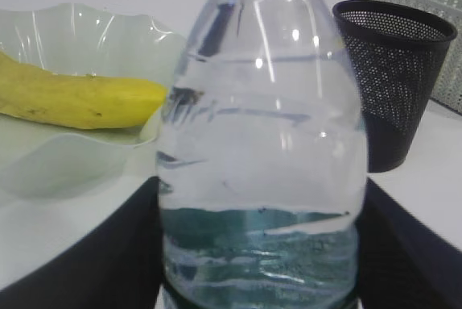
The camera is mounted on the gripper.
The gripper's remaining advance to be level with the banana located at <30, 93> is 15.9 cm.
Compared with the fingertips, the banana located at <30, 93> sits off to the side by 15.7 cm to the left.
